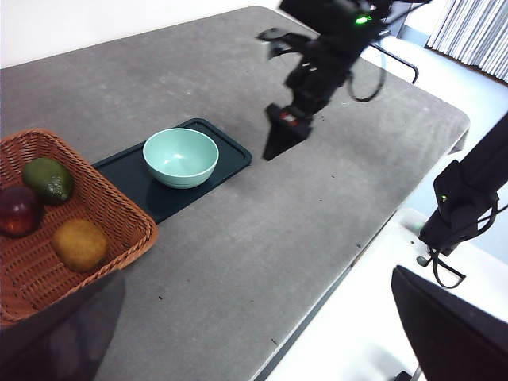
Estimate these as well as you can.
the wicker basket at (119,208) distance from lens ... 19.6 in
gripper advance to level with the yellowish fruit ... 11.5 in
the yellowish fruit left-right relation to gripper ... left
